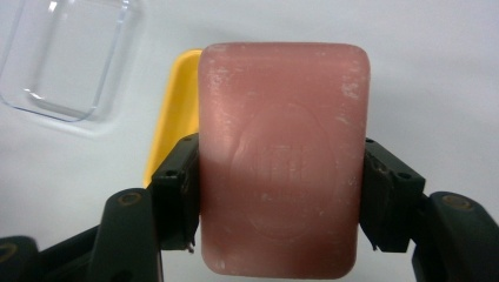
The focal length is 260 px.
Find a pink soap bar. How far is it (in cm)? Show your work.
Pixel: (283, 91)
Opposite edges: (200, 160), (361, 160)
Size in pixels = 361 - 200 = 161 px
Physical size ≈ 4.4 cm
Distance = focal length · physical size / size in pixels = 260 · 4.4 / 161 = 7.1 cm
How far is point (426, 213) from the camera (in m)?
0.060
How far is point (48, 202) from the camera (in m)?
0.242
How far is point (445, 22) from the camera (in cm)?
22.7
